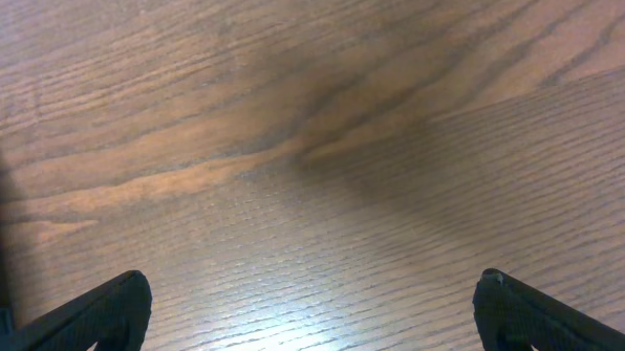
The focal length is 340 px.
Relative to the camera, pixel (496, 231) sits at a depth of 19 centimeters.
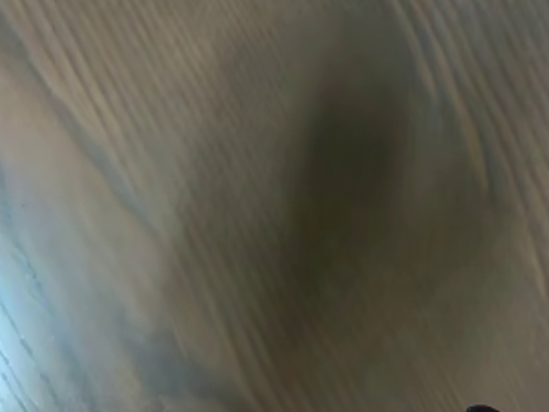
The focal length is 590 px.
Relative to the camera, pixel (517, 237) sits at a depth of 38 centimeters.
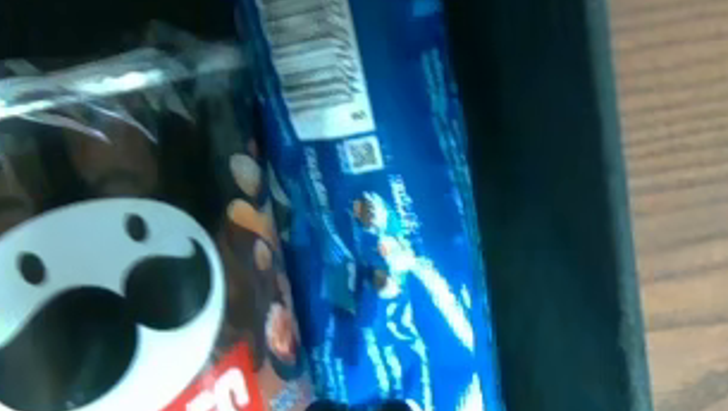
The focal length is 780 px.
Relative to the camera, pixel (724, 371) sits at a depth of 22 centimeters.
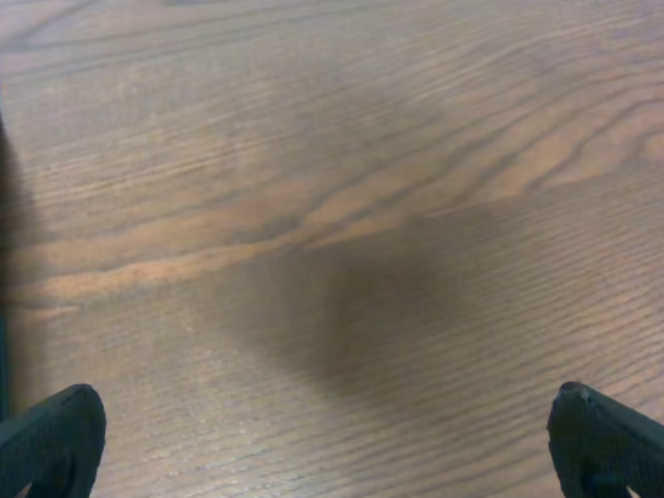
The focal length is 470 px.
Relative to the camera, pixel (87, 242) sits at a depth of 29 centimeters.
